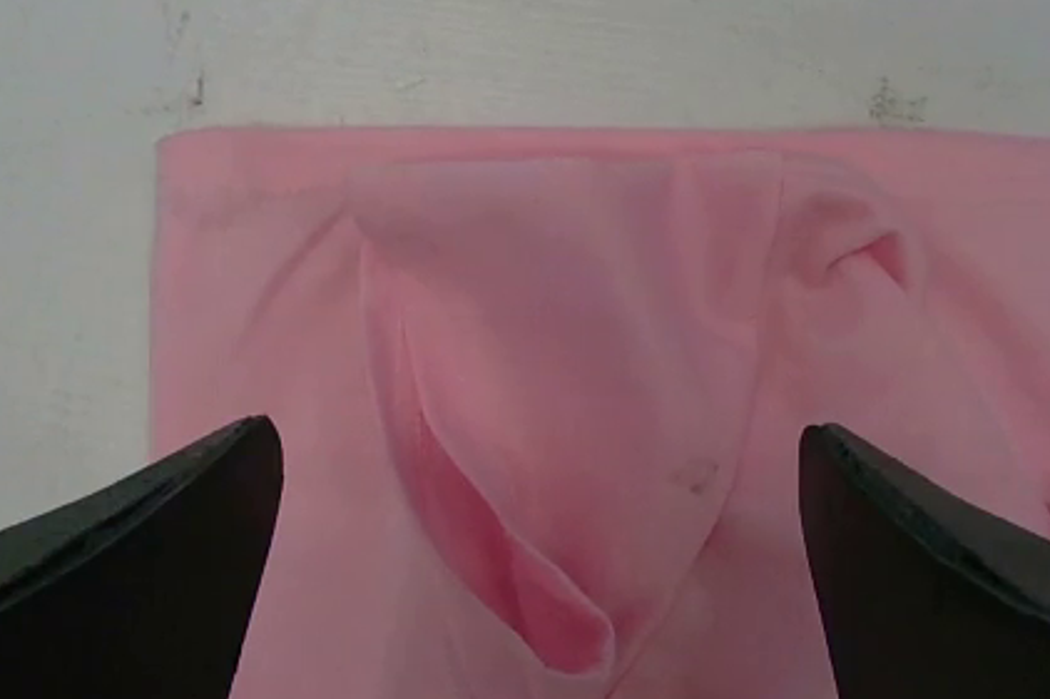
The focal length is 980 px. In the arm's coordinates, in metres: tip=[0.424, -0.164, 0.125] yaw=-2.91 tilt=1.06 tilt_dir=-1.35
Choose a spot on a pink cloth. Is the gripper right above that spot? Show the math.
Pink cloth: at (538, 354)
Going straight down, the gripper lands at: (550, 465)
Gap right in the image: about -0.004 m
Gap up in the image: about 0.029 m
Image right, in the arm's axes = (cos(yaw), sin(yaw)) = (cos(-2.91), sin(-2.91)) = (-0.973, -0.230)
Image up, in the arm's axes = (-sin(yaw), cos(yaw)) = (0.230, -0.973)
Move = gap right * image right + gap up * image up = -0.004 * (-0.973, -0.230) + 0.029 * (0.230, -0.973) = (0.011, -0.027) m
Goal = tip + move = (0.424, -0.164) + (0.011, -0.027) = (0.435, -0.191) m
Distance to move = sqrt(0.011^2 + (-0.027)^2) = 0.029 m
Lined up (within 0.02 m)? 0.029 >= 0.02, so no
